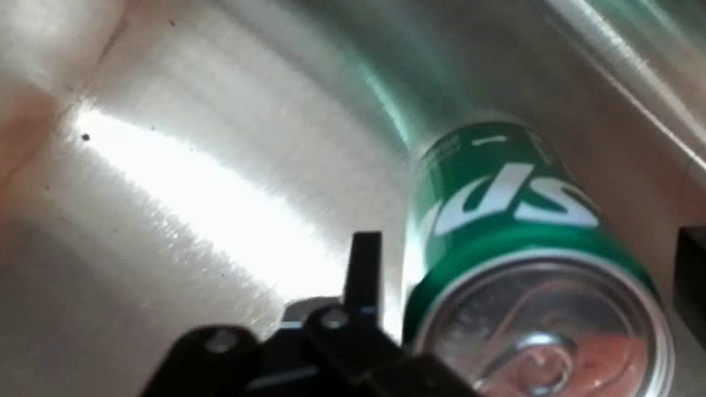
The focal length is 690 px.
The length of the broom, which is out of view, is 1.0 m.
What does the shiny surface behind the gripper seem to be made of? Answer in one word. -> Metal
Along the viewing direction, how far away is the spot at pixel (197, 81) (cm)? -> 22 cm
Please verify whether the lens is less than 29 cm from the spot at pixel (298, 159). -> yes
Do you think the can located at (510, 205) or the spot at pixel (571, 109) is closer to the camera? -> the can located at (510, 205)
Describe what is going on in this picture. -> A green drink can with white lettering lies on its side on a shiny, silvery surface, with its top end facing the camera. Black gripper parts reach in from the bottom and right edges. A bright patch of light reflects off the surface on the left.
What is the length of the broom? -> It is 1.0 m.
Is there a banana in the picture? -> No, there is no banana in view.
